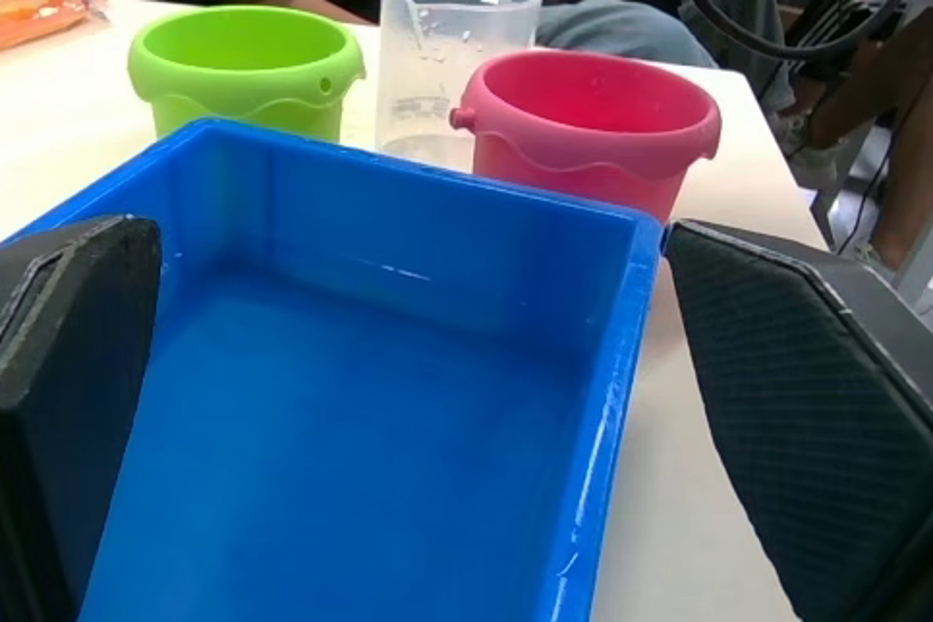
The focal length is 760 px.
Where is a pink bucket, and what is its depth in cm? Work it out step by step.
Position in the image: (572, 136)
Edge pixels: (463, 94), (712, 157)
Span in the image = sqrt((712 - 463)^2 + (157 - 94)^2) = 257 px
Physical span ≈ 11.5 cm
Depth = focal length * physical span / span in the image = 760 * 11.5 / 257 = 34.0 cm
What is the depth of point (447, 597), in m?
0.222
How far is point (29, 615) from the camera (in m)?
0.067
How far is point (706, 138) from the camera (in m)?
0.321
